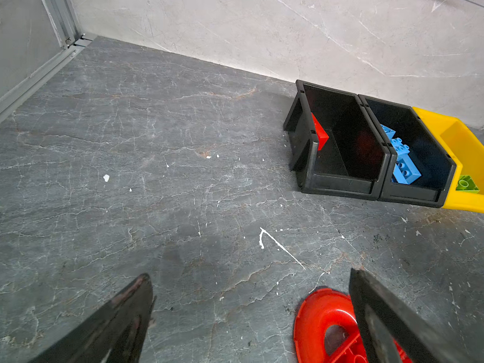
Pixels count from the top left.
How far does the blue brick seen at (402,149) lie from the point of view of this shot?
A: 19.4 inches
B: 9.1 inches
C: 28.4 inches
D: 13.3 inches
D
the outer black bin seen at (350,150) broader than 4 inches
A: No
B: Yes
B
